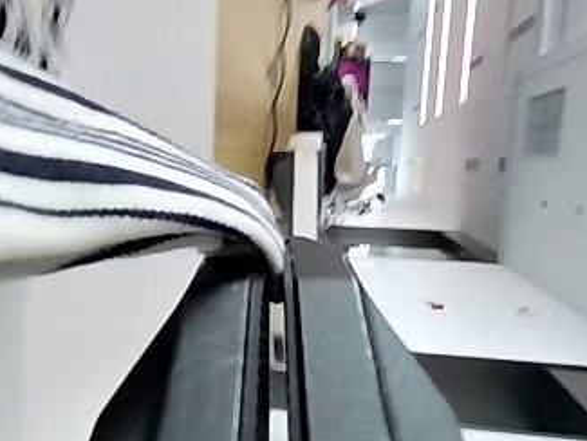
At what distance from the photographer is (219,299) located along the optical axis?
7.6 centimetres

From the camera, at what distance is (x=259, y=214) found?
8.6 centimetres

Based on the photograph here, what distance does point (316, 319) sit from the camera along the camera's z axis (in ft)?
0.234

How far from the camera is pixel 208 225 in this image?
7.8 centimetres

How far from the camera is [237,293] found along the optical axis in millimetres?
78

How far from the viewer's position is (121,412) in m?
0.063

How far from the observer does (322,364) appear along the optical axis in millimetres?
65
